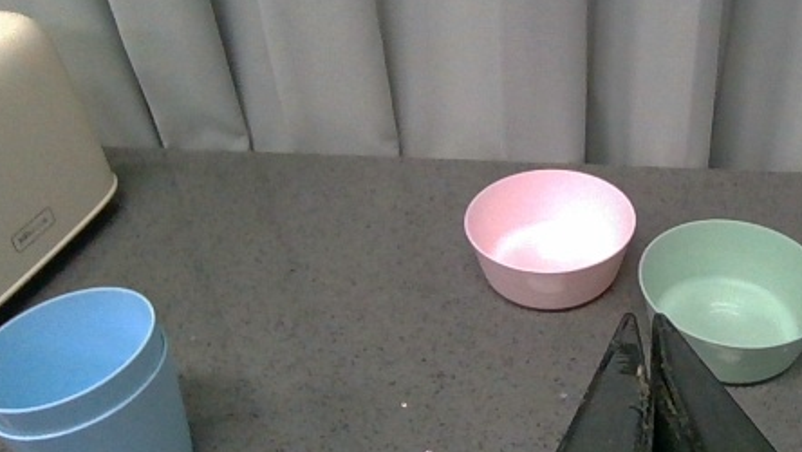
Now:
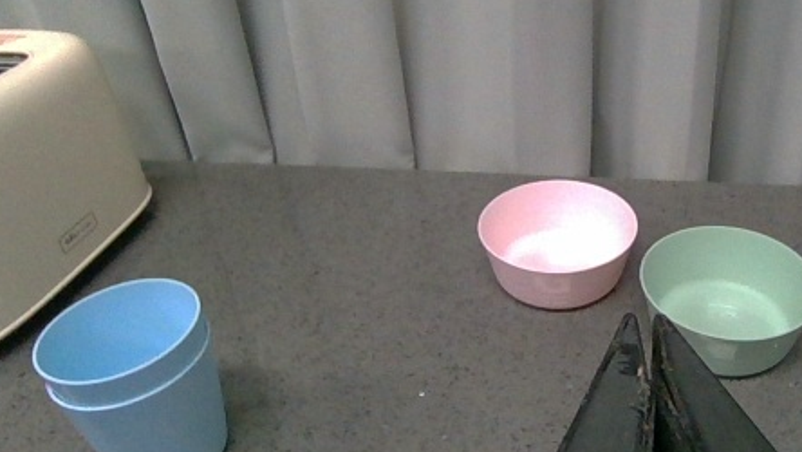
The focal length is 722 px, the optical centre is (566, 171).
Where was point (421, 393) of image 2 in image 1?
[404, 403]
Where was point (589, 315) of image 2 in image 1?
[584, 315]
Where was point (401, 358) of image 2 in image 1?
[383, 365]
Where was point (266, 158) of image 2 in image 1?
[241, 144]
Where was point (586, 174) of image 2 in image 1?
[580, 161]
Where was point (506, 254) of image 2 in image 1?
[495, 250]
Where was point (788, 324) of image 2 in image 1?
[798, 328]
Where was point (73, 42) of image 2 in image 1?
[24, 24]
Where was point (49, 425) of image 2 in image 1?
out of view
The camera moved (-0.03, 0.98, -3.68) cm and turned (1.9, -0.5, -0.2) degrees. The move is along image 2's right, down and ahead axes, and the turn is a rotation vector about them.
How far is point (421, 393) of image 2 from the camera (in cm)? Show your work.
Match in image 1: (404, 403)
Lens distortion: small
Without the rotation = (404, 403) rotated by (-1.9, 0.5, 0.2) degrees = (408, 429)
Shift in y = 429 - 393 = 36 px
Pixels from centre = 429 - 171 = 258 px
Depth = (focal length * move down - pixels from centre * move ahead) / shift = (722 * 0.98 - 258 * (-3.68)) / 36 = (707.56 - (-949.44)) / 36 = 1657 / 36 = 46.0 cm
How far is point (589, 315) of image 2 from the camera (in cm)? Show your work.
Match in image 1: (584, 315)
Lens distortion: small
Without the rotation = (584, 315) rotated by (-1.9, 0.5, 0.2) degrees = (590, 340)
Shift in y = 340 - 315 = 25 px
Pixels from centre = 340 - 171 = 169 px
Depth = (focal length * move down - pixels from centre * move ahead) / shift = (722 * 0.98 - 169 * (-3.68)) / 25 = (707.56 - (-621.92)) / 25 = 1329.48 / 25 = 53.2 cm
